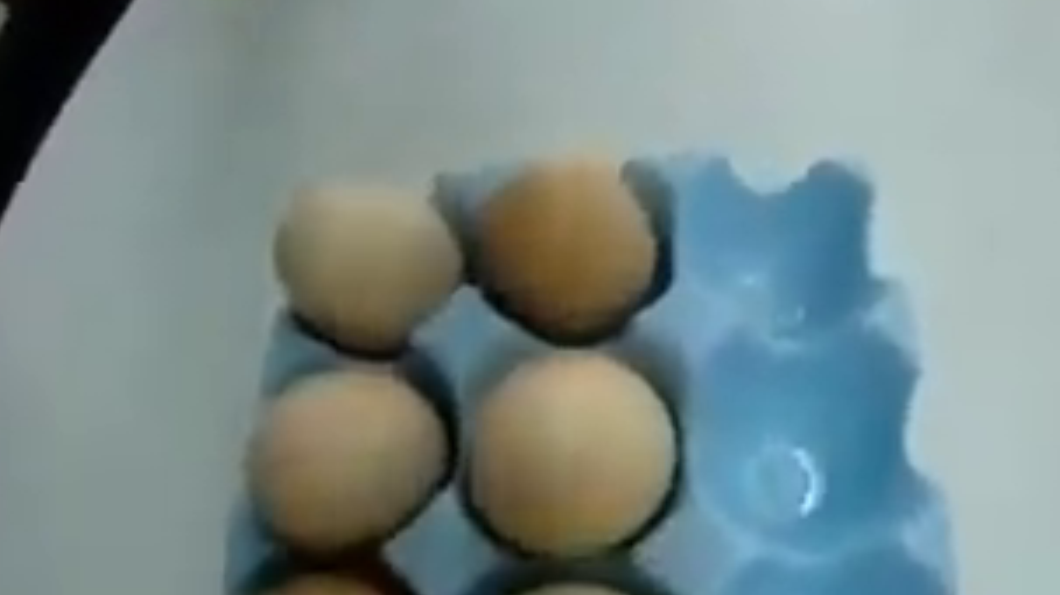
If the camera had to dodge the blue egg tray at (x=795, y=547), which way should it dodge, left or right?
Left.
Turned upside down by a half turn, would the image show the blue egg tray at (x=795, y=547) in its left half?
Yes.
